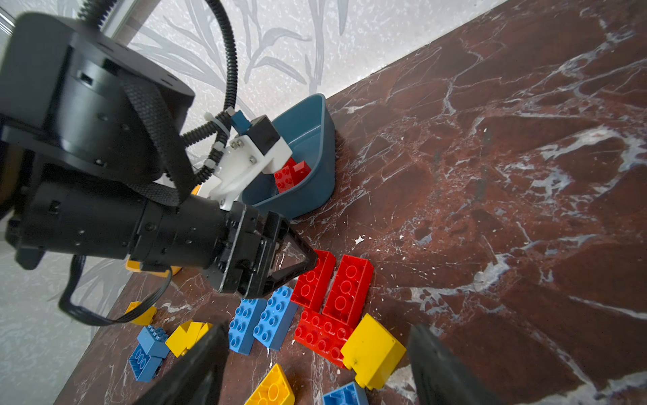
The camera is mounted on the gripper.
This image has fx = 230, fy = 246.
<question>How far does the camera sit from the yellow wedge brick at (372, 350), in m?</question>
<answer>Approximately 0.184m</answer>
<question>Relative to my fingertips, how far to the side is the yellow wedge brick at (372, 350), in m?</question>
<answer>Right: 0.048m</answer>
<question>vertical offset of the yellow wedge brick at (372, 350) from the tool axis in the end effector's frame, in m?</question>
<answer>Down: 0.094m</answer>
